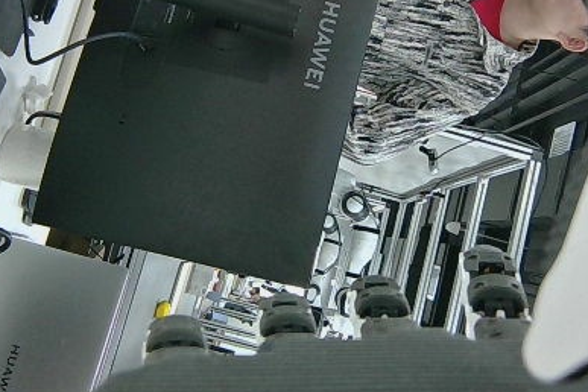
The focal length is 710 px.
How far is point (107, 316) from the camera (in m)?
0.85
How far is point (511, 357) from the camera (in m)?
0.11
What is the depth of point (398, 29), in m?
1.51
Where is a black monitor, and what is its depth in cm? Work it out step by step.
Pixel: (196, 152)
Edges: (96, 12), (358, 75)
Size in pixels = sqrt((358 - 96)^2 + (75 - 12)^2) = 269 px
Real size ≈ 31.4 cm
Depth = focal length * real size / size in pixels = 710 * 31.4 / 269 = 82.9 cm
